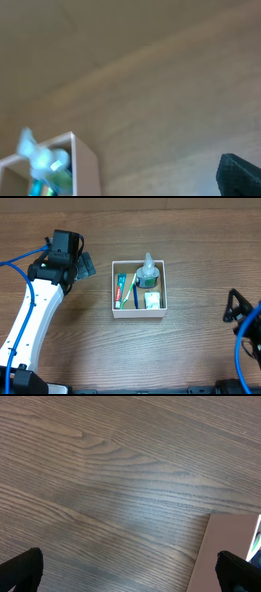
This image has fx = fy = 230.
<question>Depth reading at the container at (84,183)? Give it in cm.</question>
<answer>roughly 40.5 centimetres</answer>
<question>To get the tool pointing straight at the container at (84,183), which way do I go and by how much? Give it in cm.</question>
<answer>3.5 centimetres to the left, 25.8 centimetres down</answer>
